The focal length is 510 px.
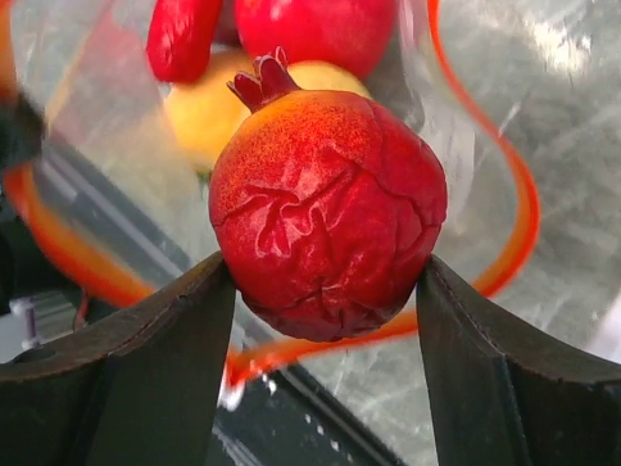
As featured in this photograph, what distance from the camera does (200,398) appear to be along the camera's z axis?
11.6 centimetres

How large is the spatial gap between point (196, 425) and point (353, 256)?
50 millimetres

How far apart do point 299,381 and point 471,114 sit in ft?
0.687

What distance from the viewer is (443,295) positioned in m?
0.109

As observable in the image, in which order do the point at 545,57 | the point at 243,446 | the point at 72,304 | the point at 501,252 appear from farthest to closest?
the point at 72,304
the point at 243,446
the point at 501,252
the point at 545,57

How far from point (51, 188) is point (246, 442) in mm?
277

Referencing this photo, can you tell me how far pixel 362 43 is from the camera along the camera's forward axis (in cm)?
23.3

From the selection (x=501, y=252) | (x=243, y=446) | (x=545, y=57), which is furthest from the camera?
(x=243, y=446)

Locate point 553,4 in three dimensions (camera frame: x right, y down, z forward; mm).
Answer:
(121, -114, 236)

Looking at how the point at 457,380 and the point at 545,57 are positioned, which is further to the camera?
the point at 545,57

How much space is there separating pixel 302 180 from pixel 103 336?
51mm

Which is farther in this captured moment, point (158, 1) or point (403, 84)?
point (403, 84)

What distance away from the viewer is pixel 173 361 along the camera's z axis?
0.098 metres

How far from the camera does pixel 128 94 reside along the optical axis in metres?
0.393

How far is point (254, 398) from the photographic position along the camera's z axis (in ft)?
1.214

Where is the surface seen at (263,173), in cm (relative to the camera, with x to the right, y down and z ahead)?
(-1.1, -1.4, 11.7)

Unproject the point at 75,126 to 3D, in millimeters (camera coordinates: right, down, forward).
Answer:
(-198, -90, 431)

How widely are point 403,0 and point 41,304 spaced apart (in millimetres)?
414

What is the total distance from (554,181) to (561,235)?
0.092ft

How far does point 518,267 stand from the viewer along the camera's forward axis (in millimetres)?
265

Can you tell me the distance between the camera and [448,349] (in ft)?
0.328

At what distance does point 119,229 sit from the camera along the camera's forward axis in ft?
1.376

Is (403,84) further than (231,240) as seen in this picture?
Yes
